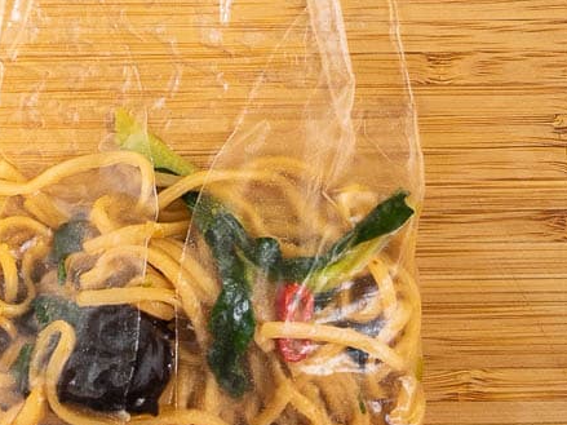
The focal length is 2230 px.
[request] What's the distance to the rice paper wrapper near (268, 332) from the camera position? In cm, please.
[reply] 48.9
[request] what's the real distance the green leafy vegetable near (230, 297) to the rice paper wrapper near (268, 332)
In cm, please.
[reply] 1.2
